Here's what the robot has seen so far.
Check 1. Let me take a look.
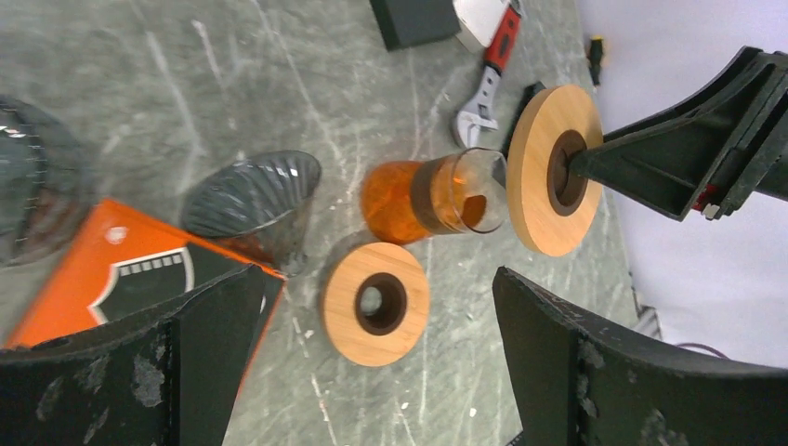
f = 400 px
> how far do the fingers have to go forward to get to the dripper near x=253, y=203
0.155 m
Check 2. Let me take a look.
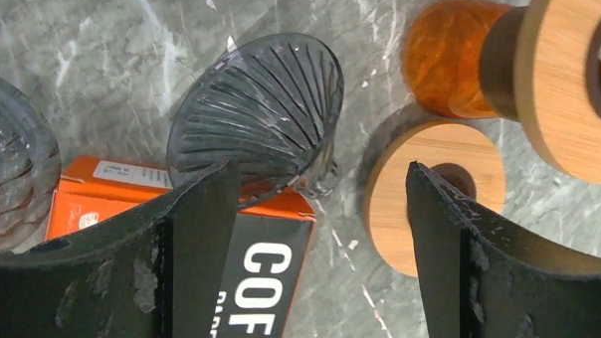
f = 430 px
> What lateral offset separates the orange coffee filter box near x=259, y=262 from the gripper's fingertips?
Left: 0.039 m
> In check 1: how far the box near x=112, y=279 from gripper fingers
0.195 m
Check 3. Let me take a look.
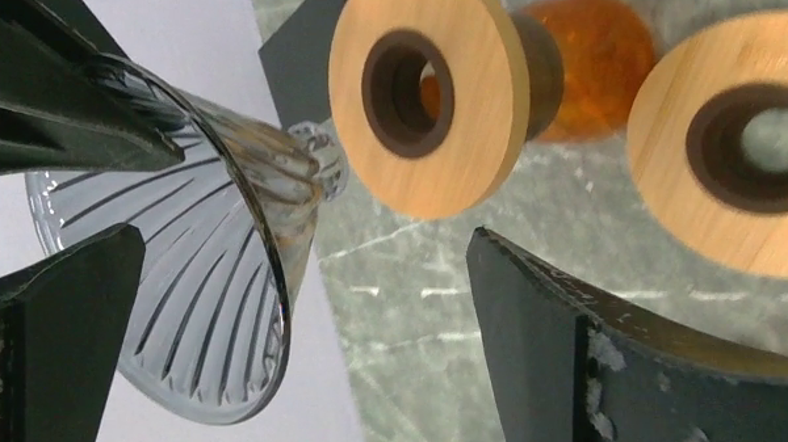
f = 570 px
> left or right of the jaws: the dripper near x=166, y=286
Left
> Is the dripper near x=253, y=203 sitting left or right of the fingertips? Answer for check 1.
Left
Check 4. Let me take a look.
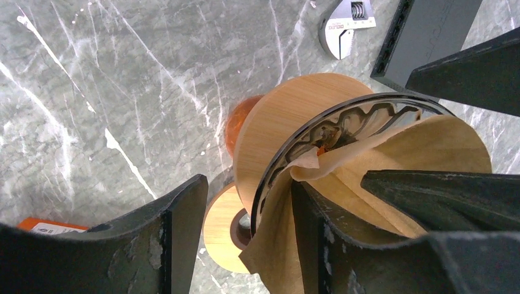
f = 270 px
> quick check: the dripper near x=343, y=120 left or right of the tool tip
Right
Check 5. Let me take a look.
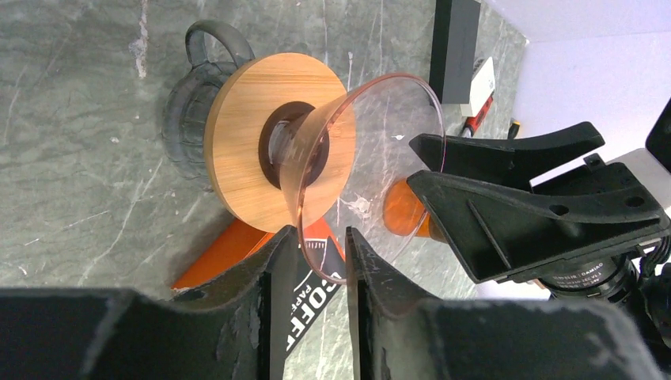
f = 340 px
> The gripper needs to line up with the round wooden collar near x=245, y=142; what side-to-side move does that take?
Left: 0.047 m
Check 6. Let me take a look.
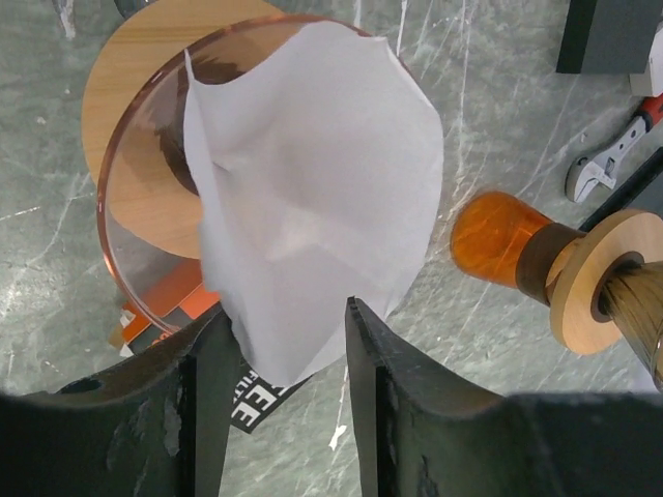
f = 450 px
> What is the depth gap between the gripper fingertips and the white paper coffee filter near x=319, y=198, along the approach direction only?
0.027 m
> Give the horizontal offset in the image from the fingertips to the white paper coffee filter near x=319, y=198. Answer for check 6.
Right: 0.008 m
